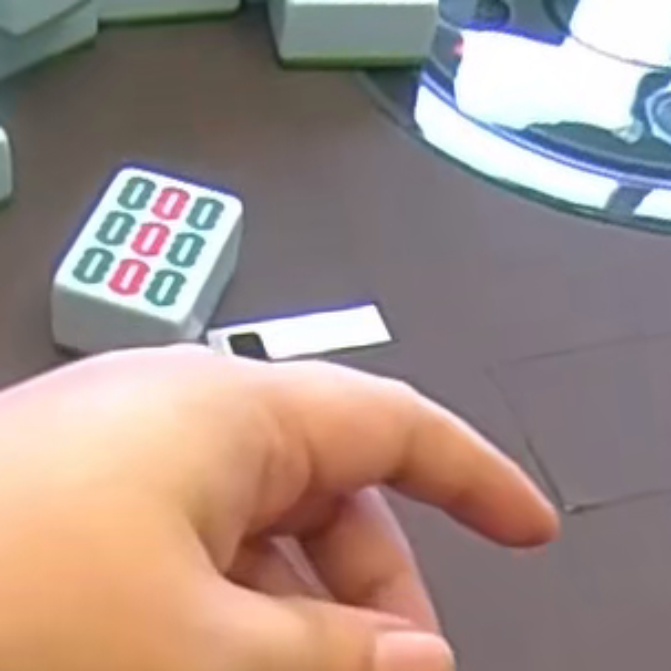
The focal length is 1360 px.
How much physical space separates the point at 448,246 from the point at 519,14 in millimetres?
140

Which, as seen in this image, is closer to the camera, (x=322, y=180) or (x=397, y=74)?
(x=322, y=180)

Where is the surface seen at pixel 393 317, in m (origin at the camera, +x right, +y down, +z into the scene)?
(0.016, -0.005, 0.400)

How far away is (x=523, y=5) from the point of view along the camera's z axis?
1.716 ft

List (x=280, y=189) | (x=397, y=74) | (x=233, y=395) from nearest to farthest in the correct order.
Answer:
(x=233, y=395)
(x=280, y=189)
(x=397, y=74)

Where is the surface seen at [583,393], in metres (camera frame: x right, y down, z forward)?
(0.068, 0.016, 0.387)

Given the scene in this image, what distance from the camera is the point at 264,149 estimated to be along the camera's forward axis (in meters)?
0.445

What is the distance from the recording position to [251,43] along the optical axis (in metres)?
0.483

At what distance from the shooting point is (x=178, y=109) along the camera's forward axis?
453mm

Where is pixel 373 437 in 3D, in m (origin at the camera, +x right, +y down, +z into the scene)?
(0.007, 0.018, 0.247)

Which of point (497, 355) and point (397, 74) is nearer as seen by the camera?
point (497, 355)

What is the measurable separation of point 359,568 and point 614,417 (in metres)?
0.134

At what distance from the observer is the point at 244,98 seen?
464mm

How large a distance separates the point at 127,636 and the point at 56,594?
1.3 centimetres

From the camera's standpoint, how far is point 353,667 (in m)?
0.237

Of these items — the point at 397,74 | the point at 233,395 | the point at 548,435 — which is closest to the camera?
the point at 233,395

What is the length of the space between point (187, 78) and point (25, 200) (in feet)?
0.279

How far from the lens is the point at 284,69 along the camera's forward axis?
476 mm

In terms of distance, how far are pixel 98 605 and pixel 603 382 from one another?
222 millimetres

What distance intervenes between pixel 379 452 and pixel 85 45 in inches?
10.32

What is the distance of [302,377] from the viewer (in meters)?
0.242

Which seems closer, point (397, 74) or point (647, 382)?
point (647, 382)

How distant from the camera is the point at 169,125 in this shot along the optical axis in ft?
1.468
